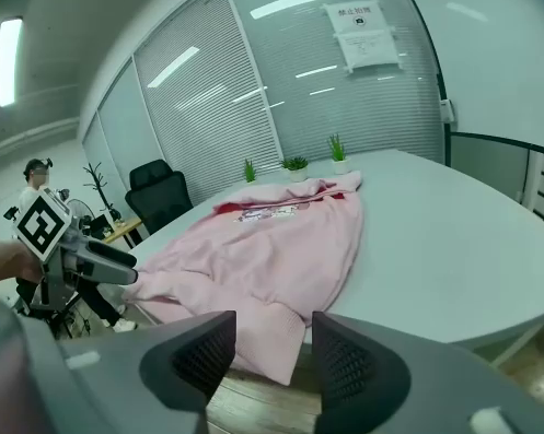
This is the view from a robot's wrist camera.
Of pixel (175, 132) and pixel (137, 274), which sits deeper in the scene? pixel (175, 132)
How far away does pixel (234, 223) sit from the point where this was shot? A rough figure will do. roughly 37 cm
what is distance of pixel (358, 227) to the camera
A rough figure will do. roughly 20 cm
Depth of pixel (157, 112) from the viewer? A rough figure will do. roughly 122 cm
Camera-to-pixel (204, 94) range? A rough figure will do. roughly 105 cm
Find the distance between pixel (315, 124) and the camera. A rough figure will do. roughly 95 cm
